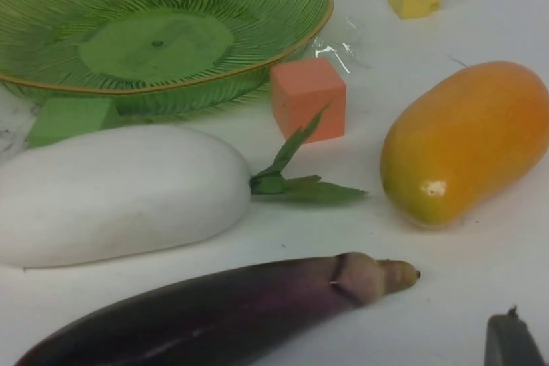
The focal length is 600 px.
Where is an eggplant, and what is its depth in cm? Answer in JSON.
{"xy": [138, 356], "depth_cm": 19.8}
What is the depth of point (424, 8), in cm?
47.0
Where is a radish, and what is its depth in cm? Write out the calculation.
Pixel: (135, 189)
Opposite edges: (148, 125), (170, 247)
Size in the image = √((170 − 148)² + (247 − 125)²) = 124 px
Actual size ≈ 5.8 cm
Depth = focal length × actual size / size in the image = 600 × 5.8 / 124 = 28.1 cm
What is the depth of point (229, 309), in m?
0.218
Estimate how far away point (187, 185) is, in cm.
26.5
